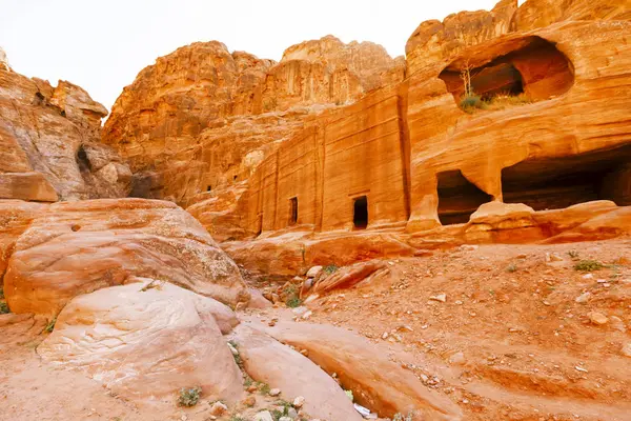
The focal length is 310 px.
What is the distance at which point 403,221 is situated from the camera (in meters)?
11.0

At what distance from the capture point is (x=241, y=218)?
21.8 metres

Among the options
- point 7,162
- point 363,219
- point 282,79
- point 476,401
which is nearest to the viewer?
point 476,401

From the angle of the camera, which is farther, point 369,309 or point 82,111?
point 82,111

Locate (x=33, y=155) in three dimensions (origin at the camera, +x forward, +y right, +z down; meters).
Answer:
(27.38, -24.68, -4.83)

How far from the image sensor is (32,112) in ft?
103

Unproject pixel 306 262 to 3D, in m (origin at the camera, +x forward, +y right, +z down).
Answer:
(12.57, -0.36, 2.09)

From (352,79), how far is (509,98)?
120 ft

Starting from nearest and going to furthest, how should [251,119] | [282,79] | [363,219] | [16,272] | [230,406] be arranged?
[230,406] < [16,272] < [363,219] < [251,119] < [282,79]

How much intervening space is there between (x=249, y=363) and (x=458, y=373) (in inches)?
111

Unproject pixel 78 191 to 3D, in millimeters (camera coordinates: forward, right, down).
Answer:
(30156, -22833, -1873)

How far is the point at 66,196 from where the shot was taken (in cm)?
2909

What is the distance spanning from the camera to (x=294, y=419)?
9.80 ft

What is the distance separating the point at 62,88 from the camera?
4309 centimetres

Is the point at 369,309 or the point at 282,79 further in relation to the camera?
the point at 282,79

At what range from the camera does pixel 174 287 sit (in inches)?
208

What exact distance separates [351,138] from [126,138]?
46.8 m

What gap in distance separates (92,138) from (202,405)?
47.3 m

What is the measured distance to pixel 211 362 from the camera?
352 cm

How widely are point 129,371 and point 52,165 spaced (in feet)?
118

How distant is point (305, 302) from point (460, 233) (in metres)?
4.99

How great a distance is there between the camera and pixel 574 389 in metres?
3.59

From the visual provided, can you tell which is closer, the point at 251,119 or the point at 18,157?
the point at 18,157
